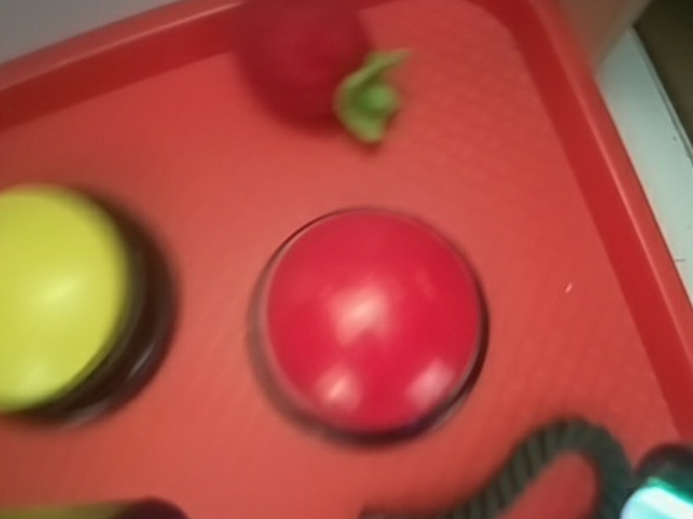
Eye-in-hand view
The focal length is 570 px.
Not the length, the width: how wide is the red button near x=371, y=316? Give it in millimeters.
~74 millimeters
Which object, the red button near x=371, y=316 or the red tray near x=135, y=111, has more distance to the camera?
the red tray
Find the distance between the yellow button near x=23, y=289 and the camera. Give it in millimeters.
~171 millimeters
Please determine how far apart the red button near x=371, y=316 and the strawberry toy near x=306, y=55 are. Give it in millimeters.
~91 millimeters
